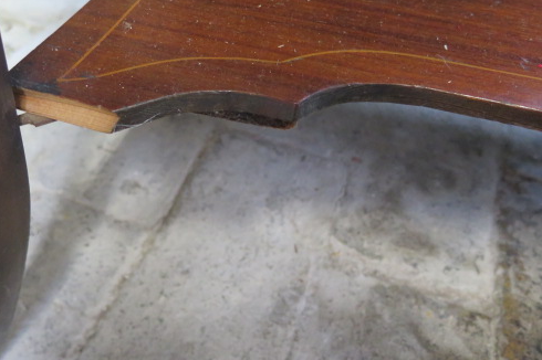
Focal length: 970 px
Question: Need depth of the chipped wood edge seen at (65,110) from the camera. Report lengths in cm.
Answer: 42.0 cm

